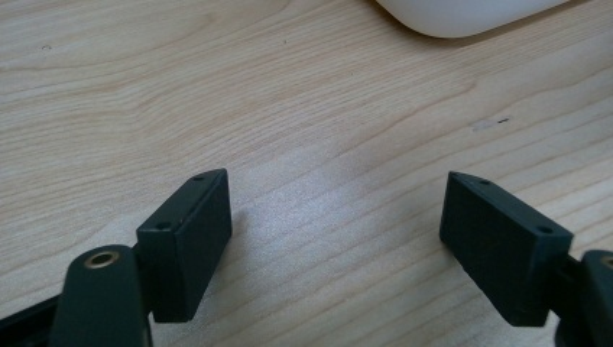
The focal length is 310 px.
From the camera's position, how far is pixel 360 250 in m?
0.10

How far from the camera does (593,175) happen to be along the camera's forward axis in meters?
0.12

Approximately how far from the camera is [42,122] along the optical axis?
12.6 cm

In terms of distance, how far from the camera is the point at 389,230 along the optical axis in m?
0.11

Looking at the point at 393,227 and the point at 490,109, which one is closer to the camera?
the point at 393,227

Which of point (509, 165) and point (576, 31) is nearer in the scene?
point (509, 165)

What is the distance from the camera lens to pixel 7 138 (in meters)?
0.12

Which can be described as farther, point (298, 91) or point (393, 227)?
point (298, 91)

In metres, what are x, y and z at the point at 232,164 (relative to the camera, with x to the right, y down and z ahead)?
(-0.028, -0.004, 0.118)

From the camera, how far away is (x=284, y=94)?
13.4cm

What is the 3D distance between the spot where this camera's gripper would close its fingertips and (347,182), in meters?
0.007

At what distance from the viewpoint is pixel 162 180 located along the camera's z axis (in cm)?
11.4

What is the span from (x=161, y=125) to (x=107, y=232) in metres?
0.04

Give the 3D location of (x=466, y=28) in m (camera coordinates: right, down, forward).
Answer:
(0.072, -0.065, 0.140)

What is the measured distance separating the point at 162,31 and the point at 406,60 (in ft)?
0.39

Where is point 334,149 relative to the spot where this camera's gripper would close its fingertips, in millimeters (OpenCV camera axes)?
(1, -17, 8)

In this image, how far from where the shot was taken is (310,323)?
3.62 inches

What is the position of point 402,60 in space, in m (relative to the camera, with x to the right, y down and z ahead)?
(0.044, -0.053, 0.145)

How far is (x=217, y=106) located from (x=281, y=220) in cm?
5.8

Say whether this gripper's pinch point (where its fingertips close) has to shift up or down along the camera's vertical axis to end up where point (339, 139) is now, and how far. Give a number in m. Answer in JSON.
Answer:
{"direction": "up", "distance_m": 0.021}

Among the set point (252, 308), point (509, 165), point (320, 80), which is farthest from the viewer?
point (320, 80)

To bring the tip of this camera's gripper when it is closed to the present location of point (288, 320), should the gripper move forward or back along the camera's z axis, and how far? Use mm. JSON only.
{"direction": "back", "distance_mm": 21}

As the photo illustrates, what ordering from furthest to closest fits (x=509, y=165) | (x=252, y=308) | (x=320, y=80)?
(x=320, y=80) → (x=509, y=165) → (x=252, y=308)

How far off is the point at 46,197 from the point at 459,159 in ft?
0.49

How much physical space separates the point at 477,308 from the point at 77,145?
0.15 metres

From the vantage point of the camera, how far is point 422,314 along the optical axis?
0.09m

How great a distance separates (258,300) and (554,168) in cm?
11.8
